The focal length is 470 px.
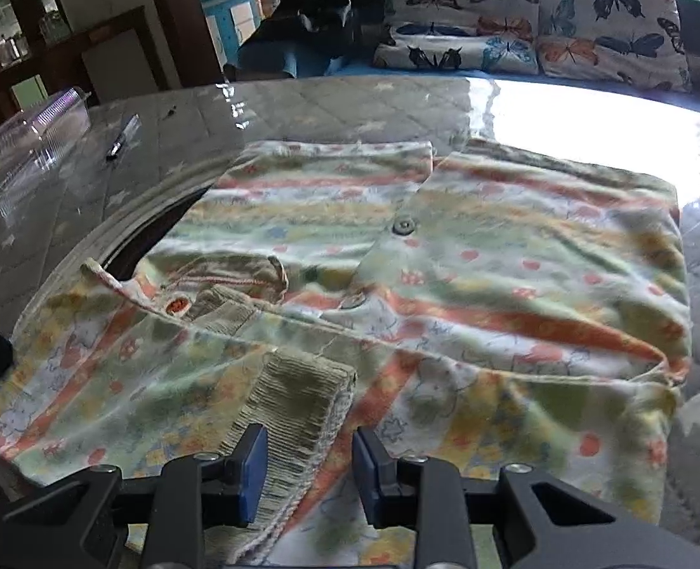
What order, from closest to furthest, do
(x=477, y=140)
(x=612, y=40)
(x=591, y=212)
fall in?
(x=591, y=212) < (x=477, y=140) < (x=612, y=40)

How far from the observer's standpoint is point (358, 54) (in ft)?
5.458

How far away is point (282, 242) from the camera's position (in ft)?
0.957

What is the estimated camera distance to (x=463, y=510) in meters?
0.072

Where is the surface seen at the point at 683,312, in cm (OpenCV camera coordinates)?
(16.1, 0.9, 18.7)

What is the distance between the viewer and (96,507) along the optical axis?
6.4 centimetres

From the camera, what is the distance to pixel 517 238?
0.844 feet

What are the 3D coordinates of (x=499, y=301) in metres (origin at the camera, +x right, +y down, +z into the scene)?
(0.072, 0.007, 0.219)

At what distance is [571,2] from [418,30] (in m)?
0.604

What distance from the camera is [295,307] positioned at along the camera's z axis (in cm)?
23.8

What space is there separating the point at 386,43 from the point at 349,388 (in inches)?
68.40

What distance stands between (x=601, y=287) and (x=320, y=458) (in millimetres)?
160

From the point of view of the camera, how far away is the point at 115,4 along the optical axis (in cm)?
224.6

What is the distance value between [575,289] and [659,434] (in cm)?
9.4

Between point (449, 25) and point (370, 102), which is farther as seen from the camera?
point (449, 25)

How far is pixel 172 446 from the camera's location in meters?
0.155

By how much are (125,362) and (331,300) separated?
0.354 feet

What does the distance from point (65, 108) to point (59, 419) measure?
51.8 centimetres

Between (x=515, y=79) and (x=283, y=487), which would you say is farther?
(x=515, y=79)

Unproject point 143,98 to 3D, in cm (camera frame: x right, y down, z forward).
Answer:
(-31.9, -30.4, 66.2)

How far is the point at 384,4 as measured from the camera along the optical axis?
165.6 cm

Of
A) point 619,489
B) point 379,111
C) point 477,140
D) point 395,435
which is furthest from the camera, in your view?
point 379,111

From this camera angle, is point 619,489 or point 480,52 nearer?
point 619,489
